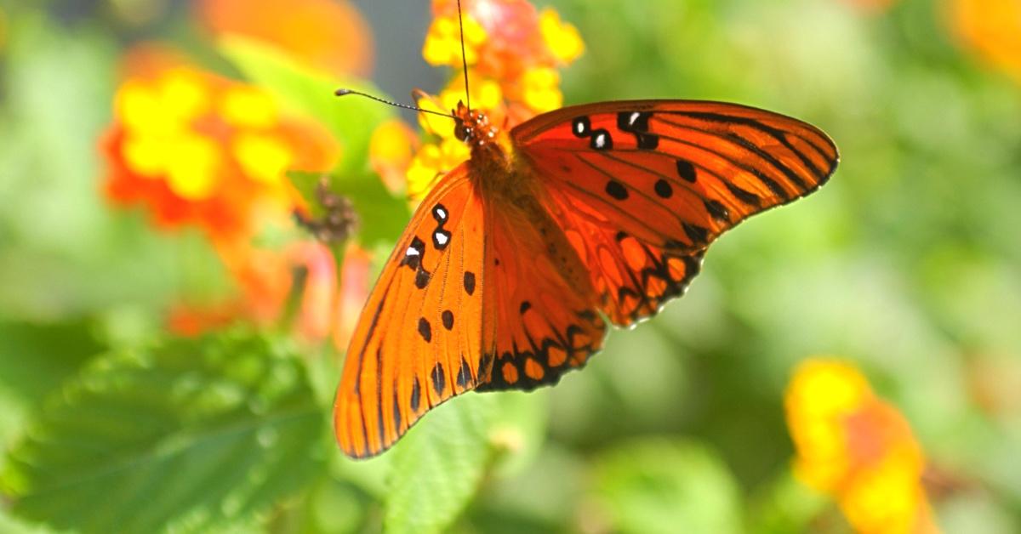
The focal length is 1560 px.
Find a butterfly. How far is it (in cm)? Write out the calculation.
Pixel: (558, 247)
Edge pixels: (333, 406), (787, 116)
Span in pixels = √((787 - 333)² + (406 - 116)²) = 539 px
True span ≈ 6.6 cm
Distance from the camera = focal length × true span / span in pixels = 1560 × 6.6 / 539 = 19.1 cm
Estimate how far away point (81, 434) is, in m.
0.201
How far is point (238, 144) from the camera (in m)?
0.249
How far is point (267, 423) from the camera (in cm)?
20.3
